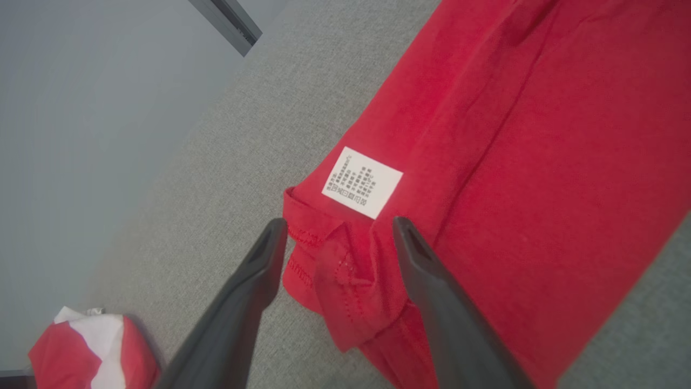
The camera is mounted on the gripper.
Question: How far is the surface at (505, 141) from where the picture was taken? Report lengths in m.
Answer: About 0.122 m from the camera.

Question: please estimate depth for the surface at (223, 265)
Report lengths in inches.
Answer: The depth is 7.6 in.

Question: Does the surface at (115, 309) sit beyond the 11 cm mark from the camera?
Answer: Yep

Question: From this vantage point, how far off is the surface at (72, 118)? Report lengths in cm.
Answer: Maybe 44.4 cm.

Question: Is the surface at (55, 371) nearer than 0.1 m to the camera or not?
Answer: Nope

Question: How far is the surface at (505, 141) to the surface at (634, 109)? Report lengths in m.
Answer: Around 0.053 m.

